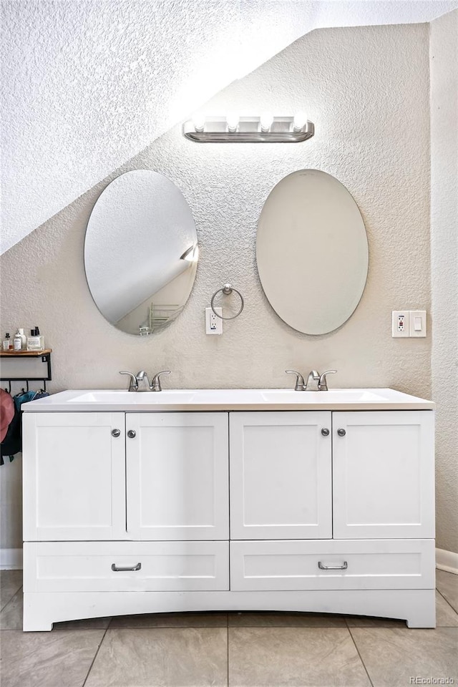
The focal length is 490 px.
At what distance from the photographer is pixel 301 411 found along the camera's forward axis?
176 centimetres

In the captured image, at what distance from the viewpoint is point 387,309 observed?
7.38ft

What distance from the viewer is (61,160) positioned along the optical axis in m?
2.12

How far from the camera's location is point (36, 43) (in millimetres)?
1581

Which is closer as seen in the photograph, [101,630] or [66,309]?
[101,630]

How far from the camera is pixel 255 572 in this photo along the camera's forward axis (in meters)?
1.76

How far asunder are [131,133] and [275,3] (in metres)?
0.81

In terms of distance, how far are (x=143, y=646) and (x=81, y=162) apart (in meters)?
1.93

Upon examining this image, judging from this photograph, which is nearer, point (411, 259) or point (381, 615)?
point (381, 615)

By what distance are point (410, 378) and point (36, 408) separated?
161cm

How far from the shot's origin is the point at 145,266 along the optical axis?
7.32 ft

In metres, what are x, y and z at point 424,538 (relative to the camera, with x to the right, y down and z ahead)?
(0.70, 0.70, 1.74)

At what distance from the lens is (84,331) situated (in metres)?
2.25

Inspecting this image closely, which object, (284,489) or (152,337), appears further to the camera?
(152,337)

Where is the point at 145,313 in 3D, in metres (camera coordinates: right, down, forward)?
(-0.38, -0.14, 2.23)

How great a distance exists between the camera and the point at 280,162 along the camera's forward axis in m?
2.23

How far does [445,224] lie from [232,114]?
1065mm

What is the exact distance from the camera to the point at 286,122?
7.10 feet

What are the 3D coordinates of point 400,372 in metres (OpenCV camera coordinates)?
(0.79, 0.13, 2.25)

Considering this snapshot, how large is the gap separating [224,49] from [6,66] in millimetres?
932

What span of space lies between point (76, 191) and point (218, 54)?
33.9 inches
